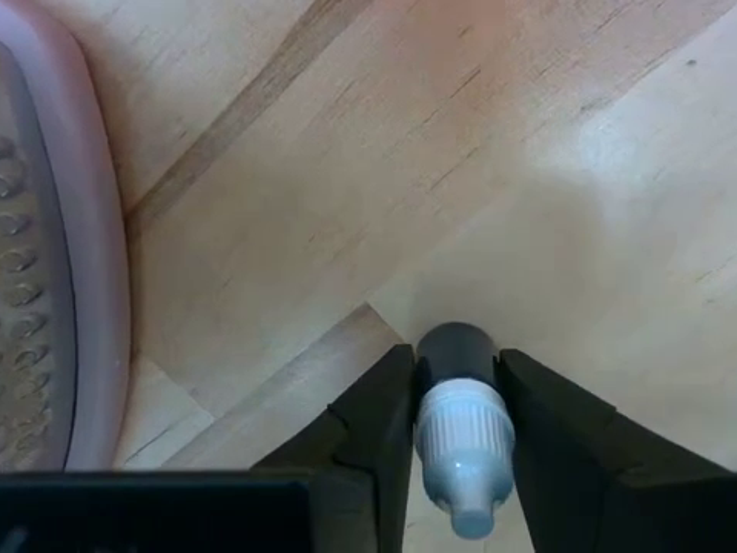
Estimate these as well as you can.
what depth is the spot at pixel x=380, y=344 at
In cm, please. Leave out the unit. 11.7
what depth is the spot at pixel x=215, y=191 at
In cm, please. Leave out the unit. 11.1
what depth is the spot at pixel x=588, y=501 at
In cm, please. Leave out the unit. 6.1
